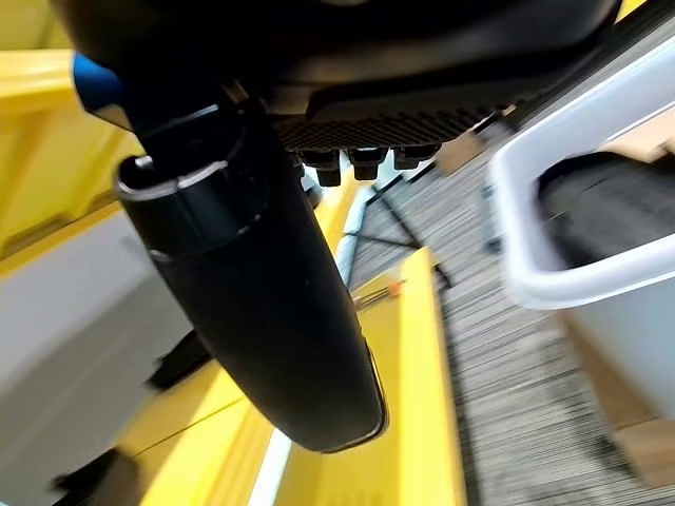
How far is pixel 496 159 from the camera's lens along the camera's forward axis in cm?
57.8

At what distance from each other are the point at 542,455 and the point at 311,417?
2.590 feet

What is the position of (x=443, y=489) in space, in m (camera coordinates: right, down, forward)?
(0.181, 0.379, 0.531)

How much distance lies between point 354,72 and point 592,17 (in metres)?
0.033

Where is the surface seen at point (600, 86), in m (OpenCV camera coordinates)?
(0.410, -0.271, 0.490)

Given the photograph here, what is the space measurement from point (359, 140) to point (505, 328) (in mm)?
988

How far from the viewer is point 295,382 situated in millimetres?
63

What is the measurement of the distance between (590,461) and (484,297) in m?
0.526

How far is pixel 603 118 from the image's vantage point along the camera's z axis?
50.3 centimetres

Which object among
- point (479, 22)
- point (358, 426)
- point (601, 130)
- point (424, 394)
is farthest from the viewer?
point (424, 394)

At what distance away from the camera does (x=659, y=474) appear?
38.1 centimetres

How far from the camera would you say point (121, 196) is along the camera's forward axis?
47 millimetres

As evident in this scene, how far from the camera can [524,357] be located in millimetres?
809

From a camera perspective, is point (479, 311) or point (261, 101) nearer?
point (261, 101)

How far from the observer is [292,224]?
0.055 m

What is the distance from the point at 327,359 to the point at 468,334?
102.6 cm

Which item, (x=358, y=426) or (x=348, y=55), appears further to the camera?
(x=358, y=426)

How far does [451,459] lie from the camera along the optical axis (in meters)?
0.561

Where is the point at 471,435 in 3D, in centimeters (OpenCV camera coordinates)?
(32.9, 41.8, 76.8)

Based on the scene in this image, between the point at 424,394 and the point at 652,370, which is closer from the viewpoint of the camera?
the point at 652,370

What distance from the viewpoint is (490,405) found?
2.577 ft

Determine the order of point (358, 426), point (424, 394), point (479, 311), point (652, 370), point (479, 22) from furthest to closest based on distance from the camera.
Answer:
1. point (479, 311)
2. point (424, 394)
3. point (652, 370)
4. point (358, 426)
5. point (479, 22)
